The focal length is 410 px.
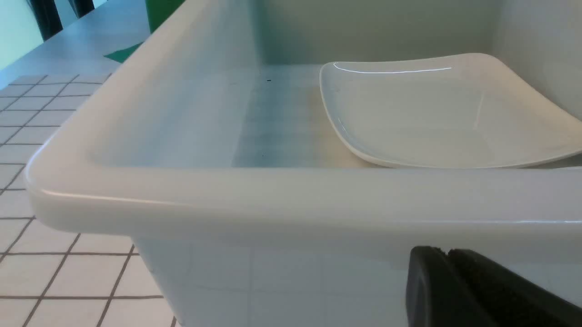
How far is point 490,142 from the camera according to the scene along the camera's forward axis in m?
0.39

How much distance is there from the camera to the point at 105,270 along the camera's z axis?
0.30 m

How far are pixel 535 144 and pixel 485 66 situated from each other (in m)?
0.16

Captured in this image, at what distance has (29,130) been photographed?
1.549 feet

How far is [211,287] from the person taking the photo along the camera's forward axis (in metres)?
0.17

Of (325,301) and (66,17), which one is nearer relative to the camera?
(325,301)

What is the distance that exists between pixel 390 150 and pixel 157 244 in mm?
271

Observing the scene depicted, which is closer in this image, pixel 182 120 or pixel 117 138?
pixel 117 138

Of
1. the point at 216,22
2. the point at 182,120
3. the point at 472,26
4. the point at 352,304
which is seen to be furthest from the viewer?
the point at 472,26

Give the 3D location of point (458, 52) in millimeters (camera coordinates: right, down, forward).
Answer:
(234, -164, 582)

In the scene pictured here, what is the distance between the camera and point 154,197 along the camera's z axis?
0.425ft

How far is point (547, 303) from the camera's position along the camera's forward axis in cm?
6.9

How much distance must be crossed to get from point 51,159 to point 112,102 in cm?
4.6

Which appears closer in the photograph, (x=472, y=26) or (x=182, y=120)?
(x=182, y=120)

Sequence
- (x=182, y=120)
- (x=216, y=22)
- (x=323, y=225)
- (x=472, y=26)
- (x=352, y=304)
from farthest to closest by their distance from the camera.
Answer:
(x=472, y=26) > (x=216, y=22) > (x=182, y=120) > (x=352, y=304) > (x=323, y=225)

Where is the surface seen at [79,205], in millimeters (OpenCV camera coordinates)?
(-69, 12, 133)

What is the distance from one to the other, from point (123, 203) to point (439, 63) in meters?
0.49

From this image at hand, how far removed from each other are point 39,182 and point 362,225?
108 millimetres

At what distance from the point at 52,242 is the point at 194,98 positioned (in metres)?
0.17

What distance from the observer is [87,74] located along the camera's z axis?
0.61 metres

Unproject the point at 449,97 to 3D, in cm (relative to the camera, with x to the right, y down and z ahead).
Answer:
(17.7, -8.0, 46.6)

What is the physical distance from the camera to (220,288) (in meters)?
0.17

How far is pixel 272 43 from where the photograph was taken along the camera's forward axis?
1.925 ft
